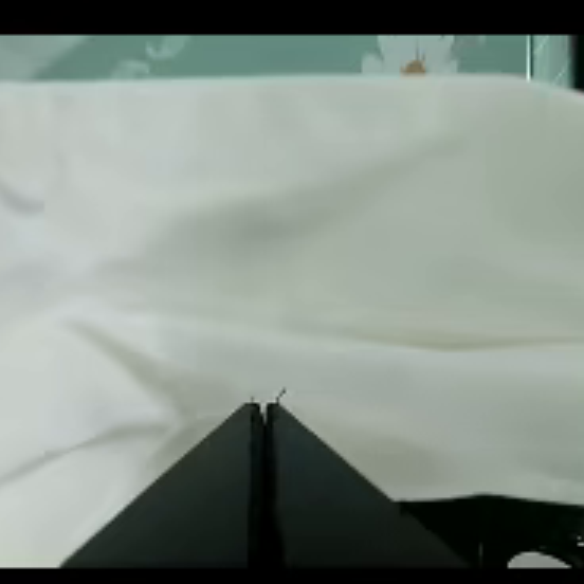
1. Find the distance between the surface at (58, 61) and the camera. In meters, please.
0.226 meters
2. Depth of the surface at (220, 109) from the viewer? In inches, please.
11.4 inches
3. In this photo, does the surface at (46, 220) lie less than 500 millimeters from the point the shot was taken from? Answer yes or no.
yes
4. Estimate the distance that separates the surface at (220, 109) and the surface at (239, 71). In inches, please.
0.7 inches
